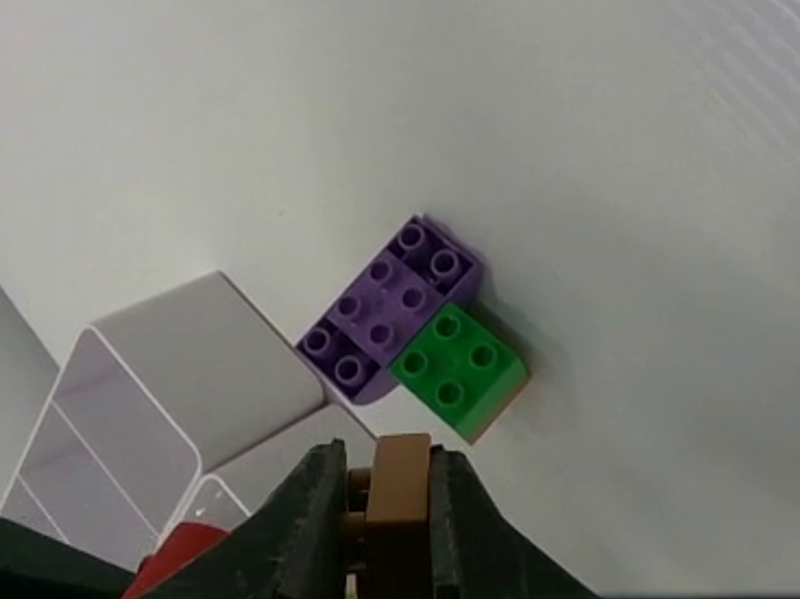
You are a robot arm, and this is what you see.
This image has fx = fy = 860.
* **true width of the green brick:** 1.4 in
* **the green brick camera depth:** 10.8 in
